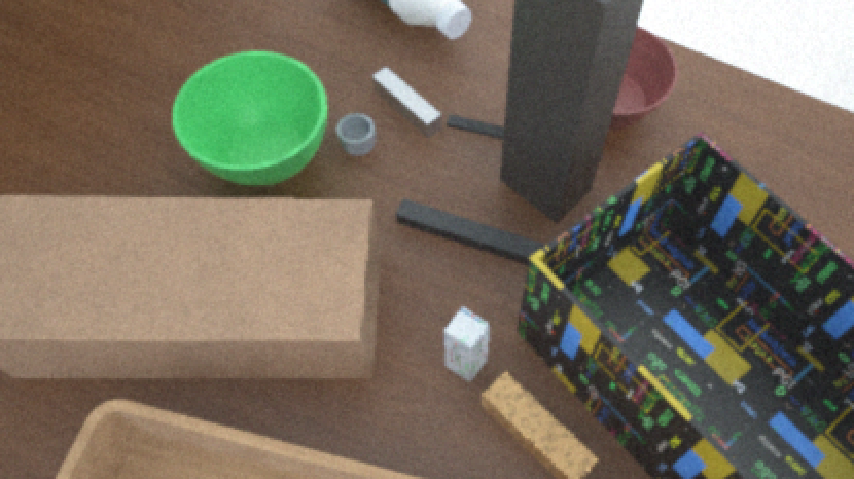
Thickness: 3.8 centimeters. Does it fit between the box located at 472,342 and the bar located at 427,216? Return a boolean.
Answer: true
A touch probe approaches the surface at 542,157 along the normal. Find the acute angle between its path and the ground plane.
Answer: 0 deg
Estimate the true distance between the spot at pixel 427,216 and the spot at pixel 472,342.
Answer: 14.5 centimeters
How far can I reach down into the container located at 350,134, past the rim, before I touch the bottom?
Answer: 1.6 centimeters
